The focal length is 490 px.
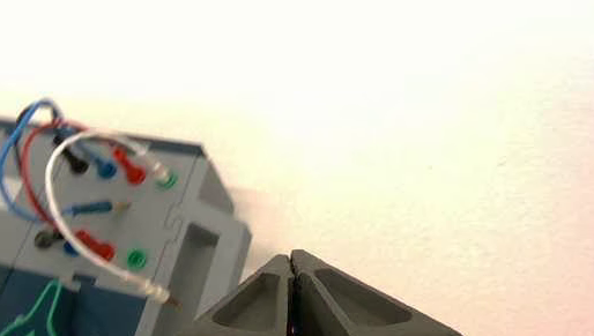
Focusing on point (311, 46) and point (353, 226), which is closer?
point (353, 226)

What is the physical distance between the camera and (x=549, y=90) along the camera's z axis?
0.421 m

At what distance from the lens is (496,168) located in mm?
393

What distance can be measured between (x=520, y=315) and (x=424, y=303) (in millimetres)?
62

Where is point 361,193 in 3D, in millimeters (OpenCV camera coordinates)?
(50, 20, 396)

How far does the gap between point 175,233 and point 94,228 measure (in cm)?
5.7

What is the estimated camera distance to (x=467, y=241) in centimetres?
36.7

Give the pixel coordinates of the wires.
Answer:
[51,208]

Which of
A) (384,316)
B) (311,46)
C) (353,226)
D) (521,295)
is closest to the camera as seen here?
(384,316)

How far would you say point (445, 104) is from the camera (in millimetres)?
427

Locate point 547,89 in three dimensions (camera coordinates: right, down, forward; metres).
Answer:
(0.206, -0.065, 0.422)

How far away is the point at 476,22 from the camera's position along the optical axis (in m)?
0.466

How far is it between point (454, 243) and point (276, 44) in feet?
0.821

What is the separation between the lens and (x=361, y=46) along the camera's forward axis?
1.535ft

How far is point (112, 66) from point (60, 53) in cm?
6.9

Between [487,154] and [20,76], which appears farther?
[20,76]

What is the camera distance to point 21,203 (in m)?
0.327

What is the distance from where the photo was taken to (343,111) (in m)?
0.436
